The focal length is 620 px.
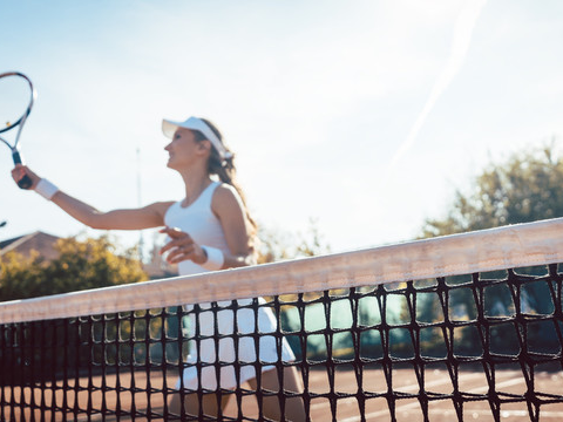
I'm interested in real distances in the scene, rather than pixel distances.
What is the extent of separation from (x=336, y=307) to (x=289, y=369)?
13.1 metres

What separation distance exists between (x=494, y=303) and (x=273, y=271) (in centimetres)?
1535

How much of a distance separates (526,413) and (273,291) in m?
4.61

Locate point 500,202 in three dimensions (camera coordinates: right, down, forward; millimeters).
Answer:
(6536, -262, 18479)

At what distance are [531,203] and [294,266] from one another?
17.5m

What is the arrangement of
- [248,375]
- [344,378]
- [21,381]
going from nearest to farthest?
1. [248,375]
2. [21,381]
3. [344,378]

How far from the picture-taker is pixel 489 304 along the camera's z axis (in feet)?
52.0

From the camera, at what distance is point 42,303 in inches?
108

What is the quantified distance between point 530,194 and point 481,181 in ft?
5.10

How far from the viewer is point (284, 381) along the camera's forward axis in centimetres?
227

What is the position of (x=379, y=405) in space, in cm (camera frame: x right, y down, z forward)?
(118, 234, 745)

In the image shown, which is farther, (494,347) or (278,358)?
(494,347)

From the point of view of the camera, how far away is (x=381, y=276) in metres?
1.68

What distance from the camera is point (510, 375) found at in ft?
32.3

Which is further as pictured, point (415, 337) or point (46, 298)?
point (46, 298)

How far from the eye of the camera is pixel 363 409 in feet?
5.58

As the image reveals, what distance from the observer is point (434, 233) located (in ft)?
62.2

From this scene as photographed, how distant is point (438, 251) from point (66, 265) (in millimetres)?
16801

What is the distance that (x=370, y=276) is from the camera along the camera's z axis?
1.70 metres

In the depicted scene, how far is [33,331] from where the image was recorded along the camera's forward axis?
9.26 ft

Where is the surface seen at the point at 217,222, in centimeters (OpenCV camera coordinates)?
(-30, 5, 288)

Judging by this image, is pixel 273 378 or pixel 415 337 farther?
pixel 273 378

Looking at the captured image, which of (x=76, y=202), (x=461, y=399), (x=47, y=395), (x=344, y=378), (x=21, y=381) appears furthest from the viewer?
(x=344, y=378)
